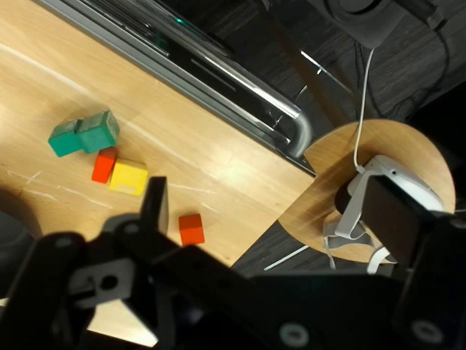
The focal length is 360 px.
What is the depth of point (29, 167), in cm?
44.5
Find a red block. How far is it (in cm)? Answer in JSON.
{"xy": [107, 154], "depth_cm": 42.7}
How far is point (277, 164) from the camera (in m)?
0.487
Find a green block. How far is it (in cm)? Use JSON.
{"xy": [64, 141], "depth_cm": 39.1}
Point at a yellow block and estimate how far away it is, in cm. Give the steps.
Location: (128, 179)
Opposite edges: (125, 192), (133, 161)
Span in the image = sqrt((133 - 125)^2 + (192 - 161)^2) = 32 px
Real span: about 3.9 cm
Depth = focal length * real span / span in the image = 360 * 3.9 / 32 = 43.9 cm
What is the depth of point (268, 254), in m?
1.957
